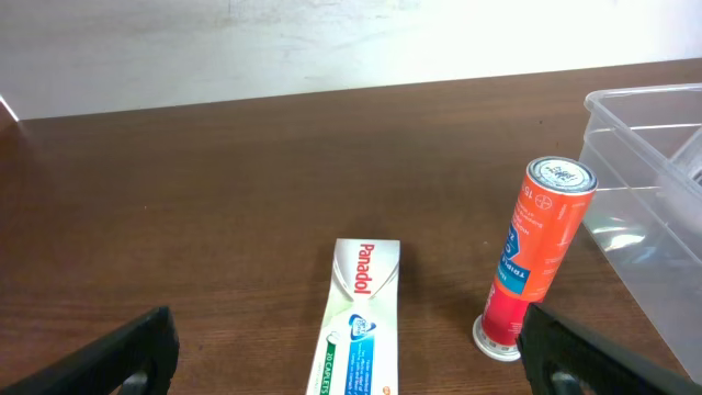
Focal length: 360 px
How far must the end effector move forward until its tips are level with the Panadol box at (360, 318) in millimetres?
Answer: Roughly 98 mm ahead of the tips.
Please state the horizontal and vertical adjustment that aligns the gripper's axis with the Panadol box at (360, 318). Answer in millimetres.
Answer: The in-plane displacement from the gripper axis to the Panadol box at (360, 318) amounts to 6 mm right and 96 mm down.
